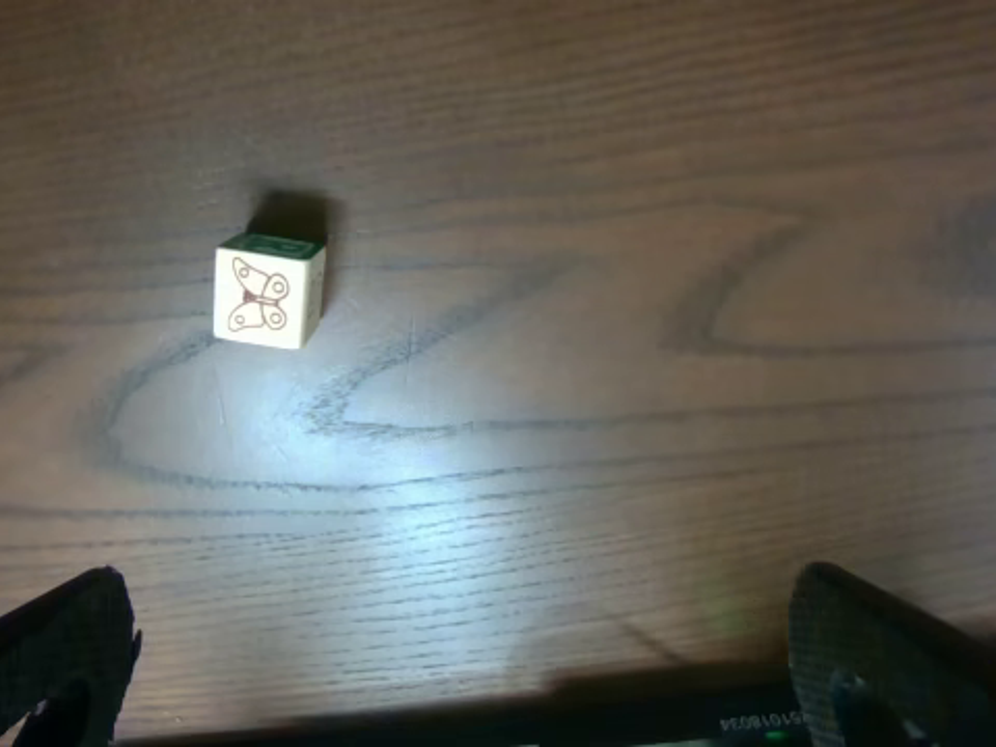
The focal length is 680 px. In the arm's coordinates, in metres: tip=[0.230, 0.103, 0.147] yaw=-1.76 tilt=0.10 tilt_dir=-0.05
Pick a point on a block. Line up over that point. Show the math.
Block: pixel (270, 266)
Spot straight below the gripper: (459, 323)
Offset right in the picture ≈ -0.059 m
Offset up in the picture ≈ 0.025 m
Picture right, in the arm's axes = (cos(yaw), sin(yaw)) = (cos(-1.76), sin(-1.76)) = (-0.188, -0.982)
Picture up, in the arm's axes = (-sin(yaw), cos(yaw)) = (0.982, -0.188)
Move = offset right · picture right + offset up · picture up = -0.059 · (-0.188, -0.982) + 0.025 · (0.982, -0.188) = (0.036, 0.053) m
Target = tip + move = (0.230, 0.103) + (0.036, 0.053) = (0.266, 0.156) m
Length of the move = √(0.036² + 0.053²) = 0.064 m
Lined up already (within 0.02 m)? 0.064 ≥ 0.02, so no
